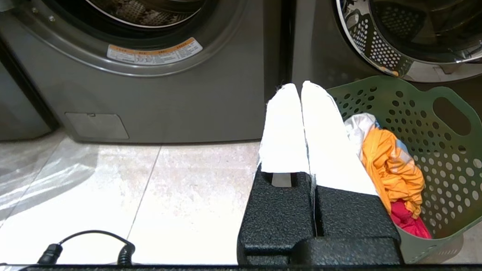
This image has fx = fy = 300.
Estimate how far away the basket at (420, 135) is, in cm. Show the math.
True size ~ 37.2 cm
Edges: (393, 77), (464, 230)
Size in pixels = sqrt((464 - 393)**2 + (230 - 77)**2) = 169 px
Depth = focal length * true size / size in pixels = 300 * 37.2 / 169 = 66.0 cm
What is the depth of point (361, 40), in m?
0.670
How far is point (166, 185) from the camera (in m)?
0.836
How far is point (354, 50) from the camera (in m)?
0.692
